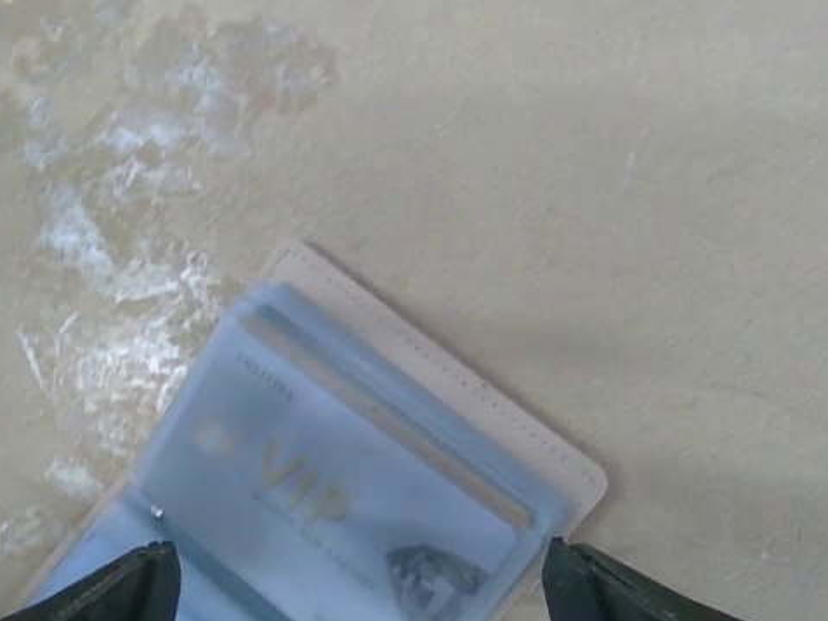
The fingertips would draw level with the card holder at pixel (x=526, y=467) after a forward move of 0.044 metres.
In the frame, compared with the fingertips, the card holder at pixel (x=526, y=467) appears higher.
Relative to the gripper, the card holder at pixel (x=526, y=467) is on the right.
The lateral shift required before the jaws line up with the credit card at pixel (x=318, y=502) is 0.011 metres to the left.
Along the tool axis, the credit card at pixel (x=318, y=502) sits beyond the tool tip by 0.046 metres.
